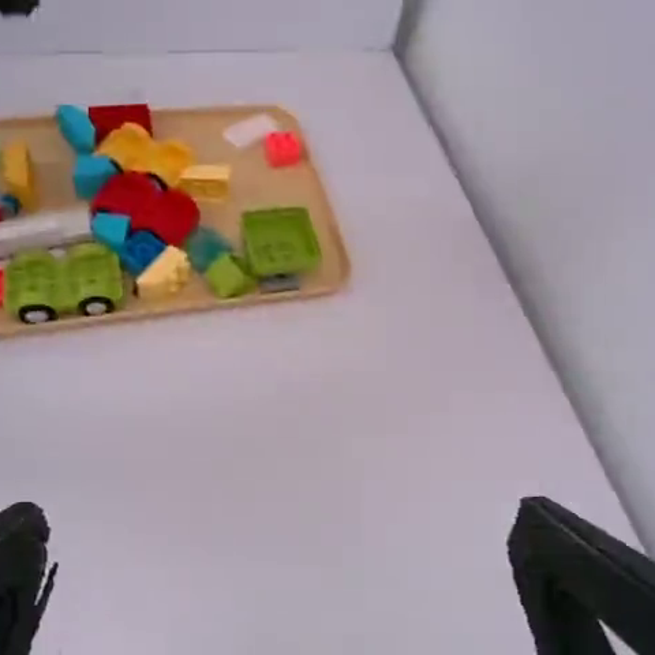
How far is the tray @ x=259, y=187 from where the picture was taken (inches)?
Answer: 22.4 inches.
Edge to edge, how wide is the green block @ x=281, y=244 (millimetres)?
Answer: 66 millimetres.
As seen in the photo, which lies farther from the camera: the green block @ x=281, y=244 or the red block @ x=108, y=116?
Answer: The red block.
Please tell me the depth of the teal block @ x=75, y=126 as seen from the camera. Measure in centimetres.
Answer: 53.8 centimetres.
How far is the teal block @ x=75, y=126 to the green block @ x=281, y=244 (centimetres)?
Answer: 25.1 centimetres.
